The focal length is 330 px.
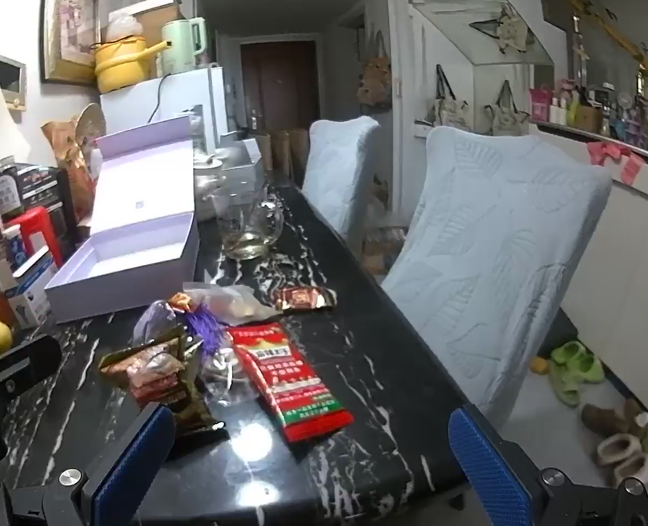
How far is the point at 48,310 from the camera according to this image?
39.6 centimetres

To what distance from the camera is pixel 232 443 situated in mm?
216

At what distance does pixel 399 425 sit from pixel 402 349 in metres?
0.09

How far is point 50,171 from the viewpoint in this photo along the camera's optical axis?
0.50 m

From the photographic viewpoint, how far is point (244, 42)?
3.31 metres

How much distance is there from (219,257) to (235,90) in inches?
147.48

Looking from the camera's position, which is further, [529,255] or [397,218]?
[397,218]

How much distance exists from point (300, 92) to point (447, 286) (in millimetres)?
3865

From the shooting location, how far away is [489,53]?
1910 mm

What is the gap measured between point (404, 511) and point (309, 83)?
168.89 inches

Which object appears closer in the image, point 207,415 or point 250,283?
point 207,415

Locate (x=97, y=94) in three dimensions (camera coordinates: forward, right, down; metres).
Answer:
(1.089, -0.976, -0.788)

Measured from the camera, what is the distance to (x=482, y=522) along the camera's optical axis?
65.2 centimetres

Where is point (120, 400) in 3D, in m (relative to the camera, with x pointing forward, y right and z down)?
(0.250, -0.191, 0.123)

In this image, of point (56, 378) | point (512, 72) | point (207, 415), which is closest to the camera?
point (207, 415)

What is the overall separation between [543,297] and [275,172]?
40.20 inches

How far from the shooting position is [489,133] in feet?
7.07

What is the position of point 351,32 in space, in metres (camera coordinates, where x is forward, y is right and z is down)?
(2.863, 0.298, -2.422)

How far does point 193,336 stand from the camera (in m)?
0.30

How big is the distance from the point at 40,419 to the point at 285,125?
413.2 cm

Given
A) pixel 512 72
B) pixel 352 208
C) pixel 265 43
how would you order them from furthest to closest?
pixel 265 43
pixel 512 72
pixel 352 208

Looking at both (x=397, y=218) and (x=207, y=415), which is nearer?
(x=207, y=415)

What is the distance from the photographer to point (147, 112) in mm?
1079
